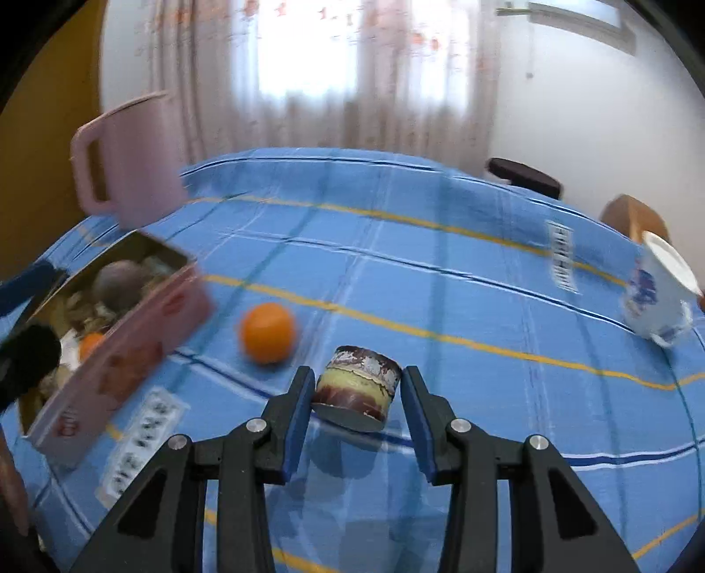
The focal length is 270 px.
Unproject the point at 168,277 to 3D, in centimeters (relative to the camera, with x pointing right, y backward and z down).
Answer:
(-18.4, -21.9, -2.5)

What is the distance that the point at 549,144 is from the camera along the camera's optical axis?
148.3 cm

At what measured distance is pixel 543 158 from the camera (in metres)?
1.589

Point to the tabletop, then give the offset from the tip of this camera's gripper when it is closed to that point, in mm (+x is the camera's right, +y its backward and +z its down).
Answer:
[441,282], offset (72, -95, -54)

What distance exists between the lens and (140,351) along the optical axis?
0.446ft

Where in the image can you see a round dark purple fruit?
(116, 278)

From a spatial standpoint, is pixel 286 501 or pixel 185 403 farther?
pixel 185 403

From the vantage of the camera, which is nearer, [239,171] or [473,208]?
[473,208]

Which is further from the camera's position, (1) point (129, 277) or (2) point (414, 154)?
(2) point (414, 154)

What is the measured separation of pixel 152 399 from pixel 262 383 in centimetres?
8.2

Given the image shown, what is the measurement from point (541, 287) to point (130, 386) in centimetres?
36.1

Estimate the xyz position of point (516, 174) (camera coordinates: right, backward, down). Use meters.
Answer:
(1.082, -1.438, -0.865)

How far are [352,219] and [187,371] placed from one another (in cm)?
23.3

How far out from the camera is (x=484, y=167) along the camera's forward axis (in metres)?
1.970

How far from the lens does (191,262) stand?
165 mm

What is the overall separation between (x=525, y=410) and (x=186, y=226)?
41.3 centimetres

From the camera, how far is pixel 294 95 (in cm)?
90.8

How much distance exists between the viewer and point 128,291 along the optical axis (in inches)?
6.77

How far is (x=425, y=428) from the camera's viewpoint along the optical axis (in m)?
0.077
